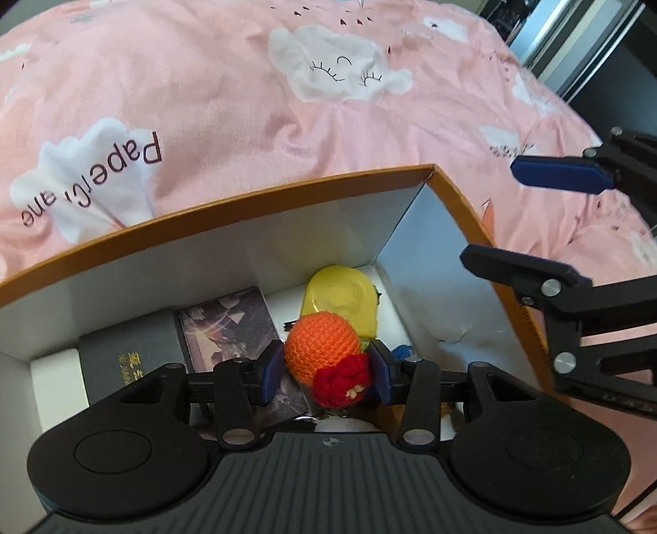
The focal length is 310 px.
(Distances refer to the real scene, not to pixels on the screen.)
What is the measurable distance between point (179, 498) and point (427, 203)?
0.170 m

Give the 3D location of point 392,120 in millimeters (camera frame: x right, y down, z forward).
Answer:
(65, -158, 280)

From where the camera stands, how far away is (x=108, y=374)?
138 millimetres

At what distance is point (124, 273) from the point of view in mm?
117

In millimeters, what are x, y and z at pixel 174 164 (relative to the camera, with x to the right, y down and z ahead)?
(-112, -80, 191)

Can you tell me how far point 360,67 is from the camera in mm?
348

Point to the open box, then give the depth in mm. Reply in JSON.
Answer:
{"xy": [287, 193], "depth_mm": 123}

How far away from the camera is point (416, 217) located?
0.579ft

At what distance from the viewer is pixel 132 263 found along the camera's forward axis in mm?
115

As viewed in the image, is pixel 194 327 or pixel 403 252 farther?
pixel 403 252

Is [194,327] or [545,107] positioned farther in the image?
[545,107]

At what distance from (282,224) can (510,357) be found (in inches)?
5.35

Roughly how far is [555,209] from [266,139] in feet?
1.180

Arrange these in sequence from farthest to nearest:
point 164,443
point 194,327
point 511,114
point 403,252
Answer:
point 511,114
point 403,252
point 194,327
point 164,443

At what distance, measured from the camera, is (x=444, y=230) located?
0.160m

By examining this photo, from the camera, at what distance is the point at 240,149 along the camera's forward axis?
22.3 centimetres

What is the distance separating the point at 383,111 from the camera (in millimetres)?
283

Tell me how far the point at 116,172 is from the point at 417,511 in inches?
9.98
